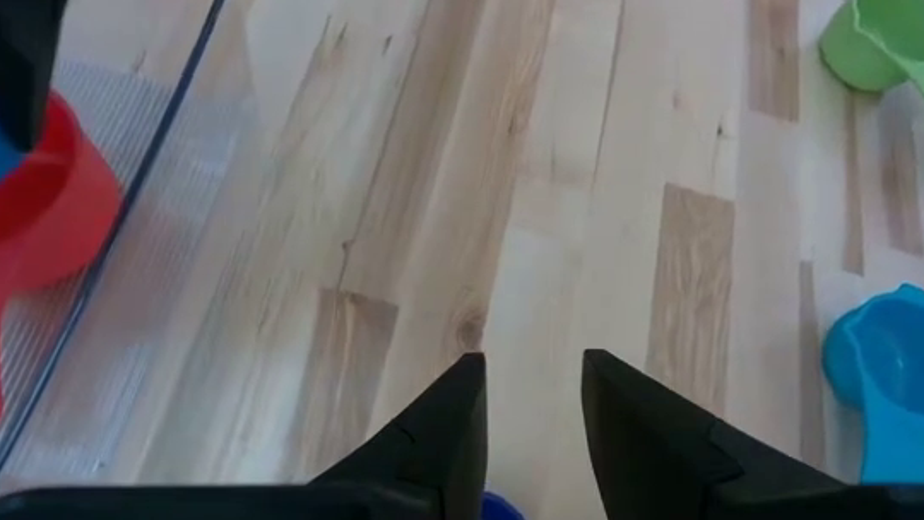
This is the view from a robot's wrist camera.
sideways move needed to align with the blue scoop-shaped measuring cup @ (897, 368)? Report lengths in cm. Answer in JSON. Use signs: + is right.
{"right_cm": 22.6}
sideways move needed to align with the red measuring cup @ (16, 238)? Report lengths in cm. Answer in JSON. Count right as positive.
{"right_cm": -18.2}
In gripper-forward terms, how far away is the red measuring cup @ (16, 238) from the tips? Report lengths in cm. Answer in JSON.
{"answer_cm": 9.8}
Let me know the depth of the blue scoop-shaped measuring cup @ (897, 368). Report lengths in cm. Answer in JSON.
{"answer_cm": 31.3}
